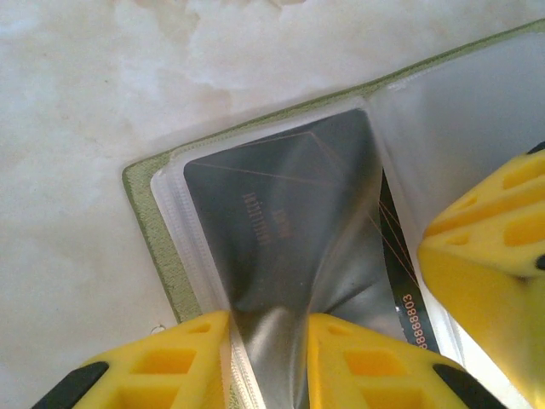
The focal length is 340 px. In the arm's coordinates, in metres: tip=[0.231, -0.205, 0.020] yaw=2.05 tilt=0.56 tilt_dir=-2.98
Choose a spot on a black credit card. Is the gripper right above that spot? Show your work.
Black credit card: pixel (282, 187)
Where the gripper would land: (265, 323)
Error right in the image ≈ 0.006 m
Error up in the image ≈ 0.041 m
Image right, in the arm's axes = (cos(yaw), sin(yaw)) = (cos(2.05), sin(2.05)) = (-0.461, 0.887)
Image up, in the arm's axes = (-sin(yaw), cos(yaw)) = (-0.887, -0.461)
Move = error right × image right + error up × image up = 0.006 × (-0.461, 0.887) + 0.041 × (-0.887, -0.461) = (-0.039, -0.014) m
New position = tip + move = (0.231, -0.205) + (-0.039, -0.014) = (0.192, -0.219) m
Distance to move = √((-0.039)² + (-0.014)²) = 0.041 m
Lined up (within 0.02 m)? 0.041 ≥ 0.02, so no
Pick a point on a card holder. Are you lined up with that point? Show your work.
Card holder: pixel (145, 213)
Where the gripper would land: (265, 323)
Error right in the image ≈ -0.036 m
Error up in the image ≈ 0.033 m
Image right, in the arm's axes = (cos(yaw), sin(yaw)) = (cos(2.05), sin(2.05)) = (-0.461, 0.887)
Image up, in the arm's axes = (-sin(yaw), cos(yaw)) = (-0.887, -0.461)
Move = error right × image right + error up × image up = -0.036 × (-0.461, 0.887) + 0.033 × (-0.887, -0.461) = (-0.013, -0.047) m
New position = tip + move = (0.231, -0.205) + (-0.013, -0.047) = (0.218, -0.252) m
Distance to move = √((-0.013)² + (-0.047)²) = 0.049 m
Lined up (within 0.02 m)? 0.049 ≥ 0.02, so no
